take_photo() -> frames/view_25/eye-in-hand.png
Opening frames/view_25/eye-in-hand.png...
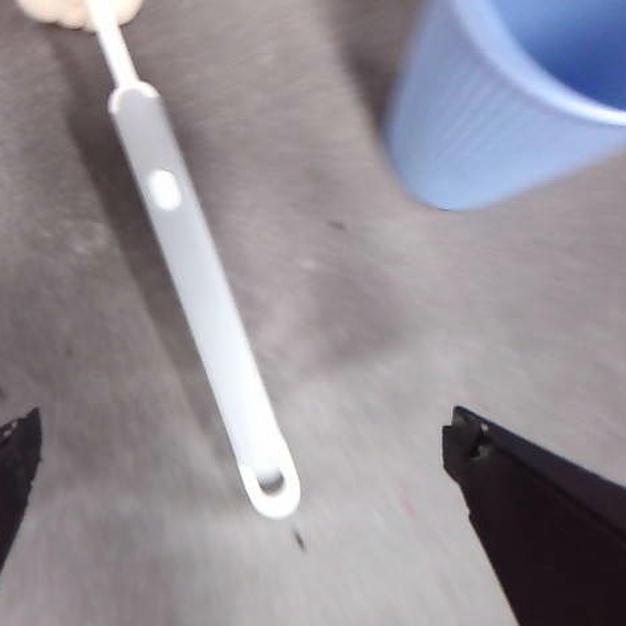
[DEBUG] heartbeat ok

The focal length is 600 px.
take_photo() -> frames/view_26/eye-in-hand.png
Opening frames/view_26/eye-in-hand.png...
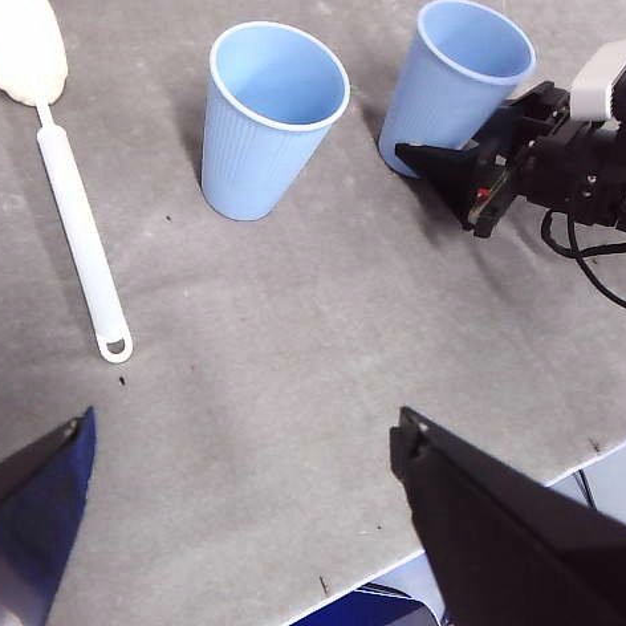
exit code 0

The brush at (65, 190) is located 289 mm from the end effector's fingertips.
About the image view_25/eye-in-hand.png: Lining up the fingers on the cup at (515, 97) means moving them 68 mm to the right and 68 mm up.
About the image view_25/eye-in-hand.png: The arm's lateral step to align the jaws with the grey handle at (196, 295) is 18 mm to the left.
